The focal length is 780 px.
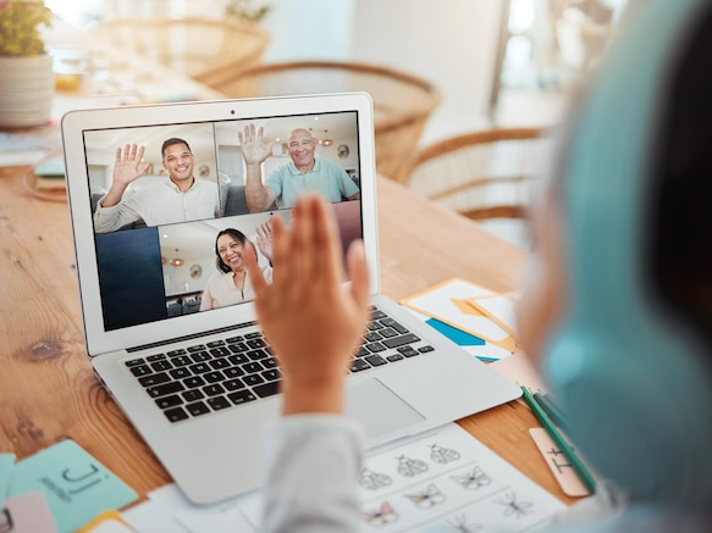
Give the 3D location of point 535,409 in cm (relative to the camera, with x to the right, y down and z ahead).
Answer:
(18, 14, 79)

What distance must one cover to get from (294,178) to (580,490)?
45 cm

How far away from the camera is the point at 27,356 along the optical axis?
0.85 meters

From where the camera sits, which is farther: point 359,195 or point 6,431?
point 359,195

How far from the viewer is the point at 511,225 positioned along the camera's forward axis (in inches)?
77.0

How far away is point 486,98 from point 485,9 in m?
0.50

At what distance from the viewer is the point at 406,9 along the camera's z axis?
3880mm

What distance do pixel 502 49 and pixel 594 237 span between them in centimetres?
411

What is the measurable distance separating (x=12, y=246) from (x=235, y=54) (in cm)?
196

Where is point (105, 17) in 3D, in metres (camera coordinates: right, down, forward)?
(-1.13, -1.12, 3.55)

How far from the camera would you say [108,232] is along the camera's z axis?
802 millimetres

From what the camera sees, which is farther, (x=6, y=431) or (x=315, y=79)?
(x=315, y=79)

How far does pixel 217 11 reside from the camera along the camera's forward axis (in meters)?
3.83

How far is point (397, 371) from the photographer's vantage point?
32.9 inches

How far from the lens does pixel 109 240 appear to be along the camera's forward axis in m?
0.80

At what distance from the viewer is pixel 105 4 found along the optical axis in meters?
3.62

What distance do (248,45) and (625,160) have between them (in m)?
2.82

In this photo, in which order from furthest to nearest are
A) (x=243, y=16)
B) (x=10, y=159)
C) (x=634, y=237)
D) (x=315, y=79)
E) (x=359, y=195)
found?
(x=243, y=16) → (x=315, y=79) → (x=10, y=159) → (x=359, y=195) → (x=634, y=237)

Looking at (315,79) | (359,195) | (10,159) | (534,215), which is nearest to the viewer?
(534,215)

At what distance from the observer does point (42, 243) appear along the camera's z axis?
1120mm

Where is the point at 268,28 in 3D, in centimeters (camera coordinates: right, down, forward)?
(-45, -121, 398)

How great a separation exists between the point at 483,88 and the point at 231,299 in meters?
3.78
